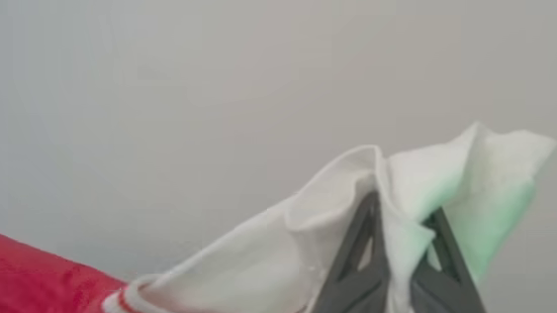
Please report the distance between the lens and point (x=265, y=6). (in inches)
16.2 inches.
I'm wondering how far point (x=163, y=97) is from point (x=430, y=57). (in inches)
My estimate is 10.3 inches.
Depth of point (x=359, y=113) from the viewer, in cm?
I'd say 42.7 centimetres.
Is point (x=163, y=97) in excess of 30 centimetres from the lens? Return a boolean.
true
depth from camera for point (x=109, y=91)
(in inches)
Roughly 21.0 inches.
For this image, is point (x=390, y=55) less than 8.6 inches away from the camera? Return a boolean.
false
